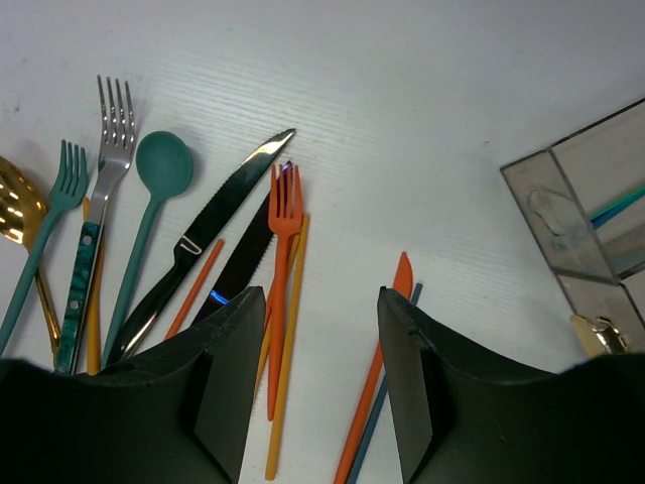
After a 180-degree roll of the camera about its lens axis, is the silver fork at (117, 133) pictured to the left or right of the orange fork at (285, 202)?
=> Right
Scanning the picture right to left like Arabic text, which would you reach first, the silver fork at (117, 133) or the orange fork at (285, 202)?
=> The orange fork
